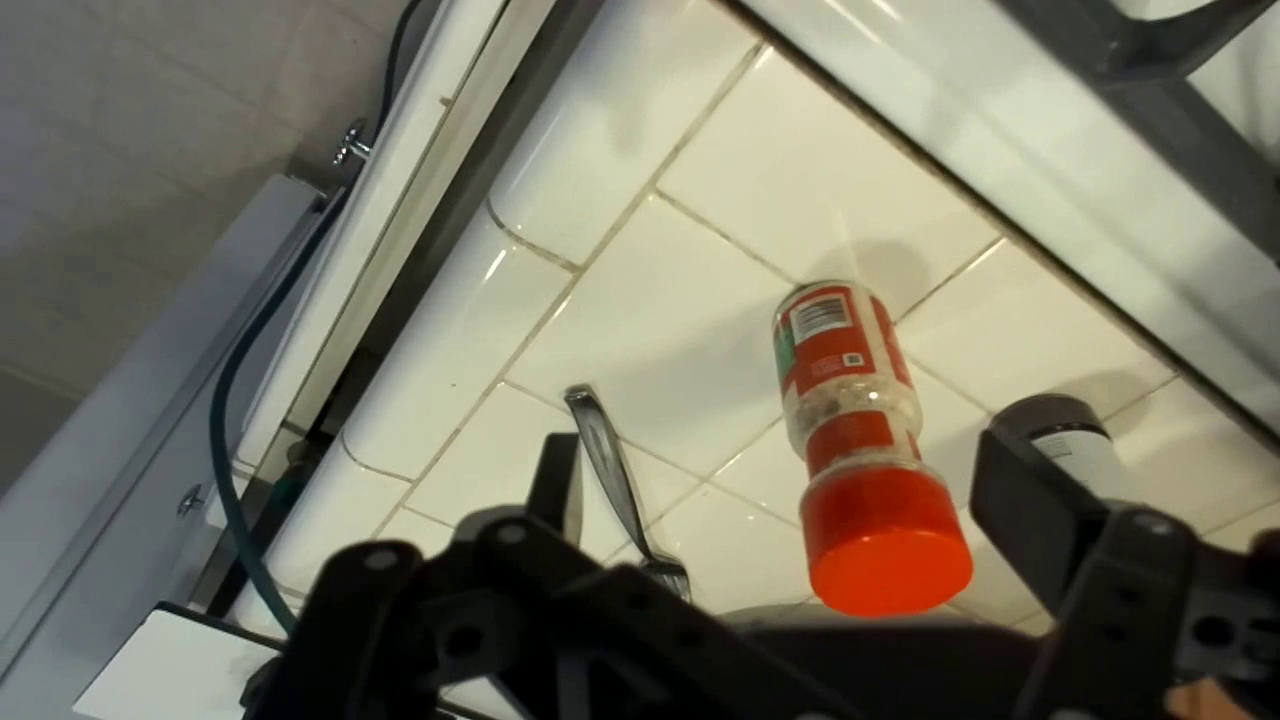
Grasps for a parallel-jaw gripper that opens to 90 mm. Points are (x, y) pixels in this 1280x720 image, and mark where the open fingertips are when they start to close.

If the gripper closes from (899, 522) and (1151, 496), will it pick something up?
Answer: No

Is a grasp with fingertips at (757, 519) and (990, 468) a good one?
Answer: Yes

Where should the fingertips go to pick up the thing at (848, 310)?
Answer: [[764, 493], [975, 468]]

